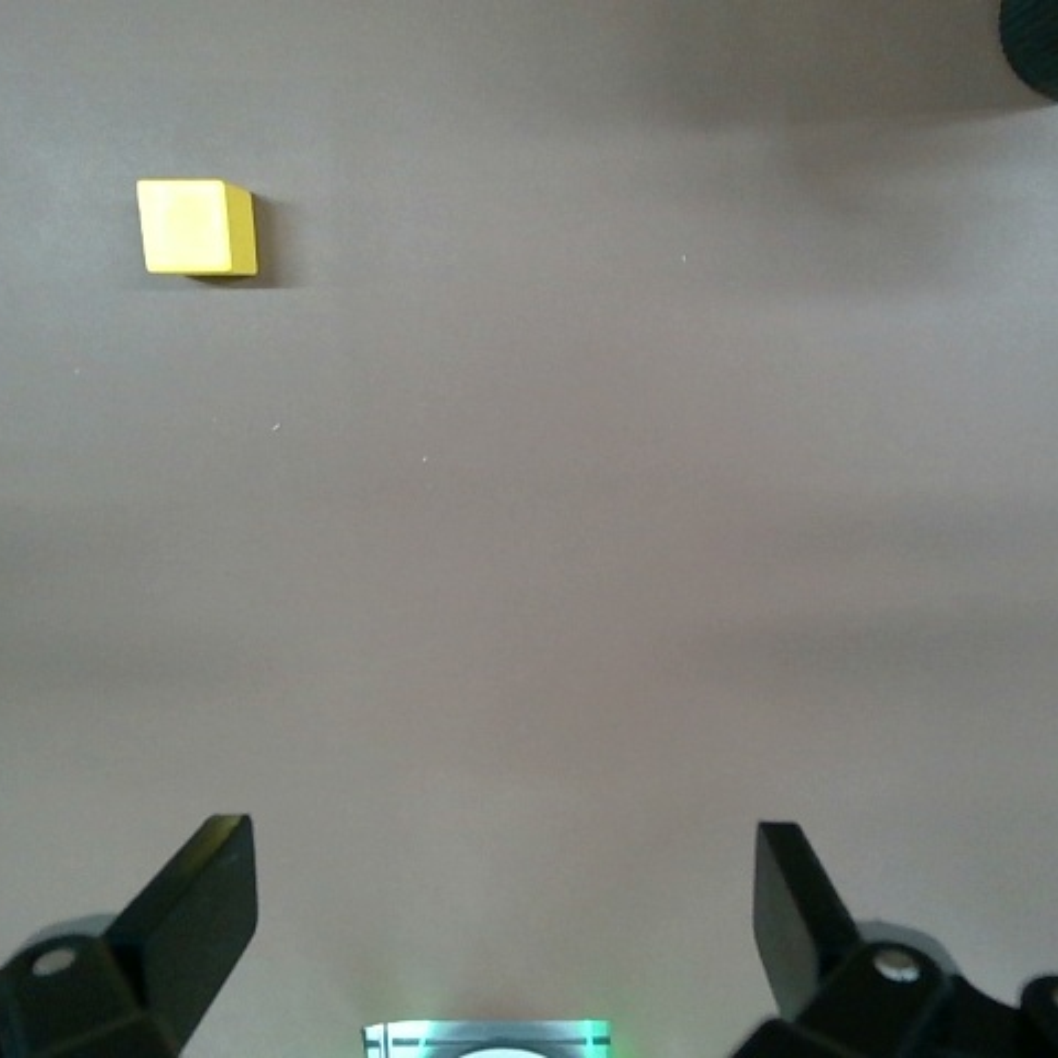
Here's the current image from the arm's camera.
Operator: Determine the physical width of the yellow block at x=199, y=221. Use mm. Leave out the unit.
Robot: 59
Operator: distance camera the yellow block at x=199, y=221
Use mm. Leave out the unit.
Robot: 472
